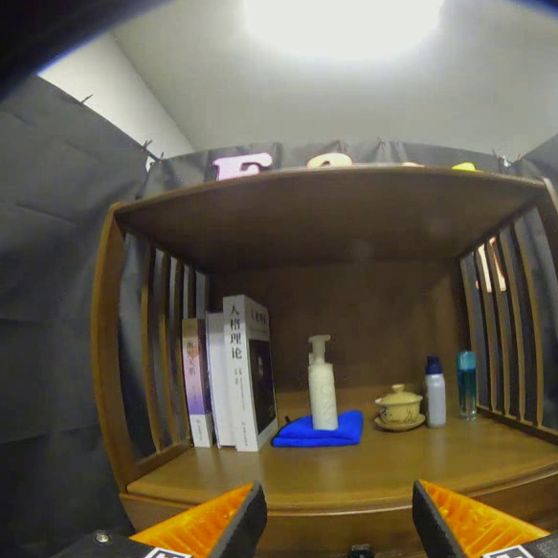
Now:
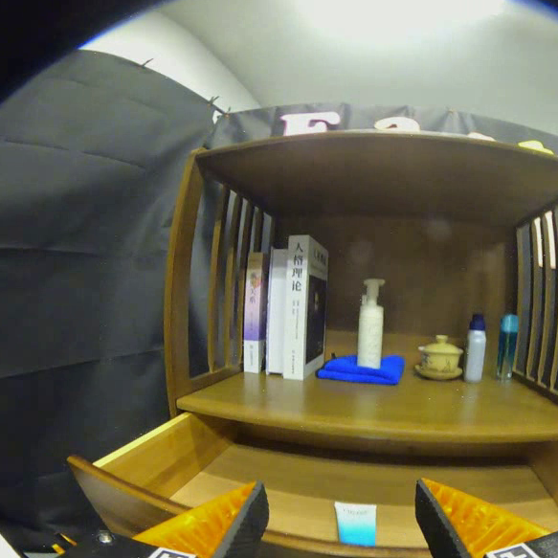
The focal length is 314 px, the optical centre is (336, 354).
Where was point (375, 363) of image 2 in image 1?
[332, 423]
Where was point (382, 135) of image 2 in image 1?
[314, 172]
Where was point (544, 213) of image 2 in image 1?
[488, 239]
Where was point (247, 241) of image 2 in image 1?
[179, 305]
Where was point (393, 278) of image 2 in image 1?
[339, 329]
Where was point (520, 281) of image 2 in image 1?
[470, 313]
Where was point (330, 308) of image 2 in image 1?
[277, 371]
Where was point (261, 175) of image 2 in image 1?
[190, 229]
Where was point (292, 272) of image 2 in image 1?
[230, 338]
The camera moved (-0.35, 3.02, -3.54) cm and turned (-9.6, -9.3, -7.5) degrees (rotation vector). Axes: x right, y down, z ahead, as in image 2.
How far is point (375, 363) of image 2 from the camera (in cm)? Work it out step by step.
Match in image 1: (332, 423)
Lens distortion: too large to triangulate
Depth ≈ 57.1 cm
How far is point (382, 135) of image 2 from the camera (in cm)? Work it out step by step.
Match in image 1: (314, 172)
Lens distortion: too large to triangulate
Depth ≈ 29.2 cm
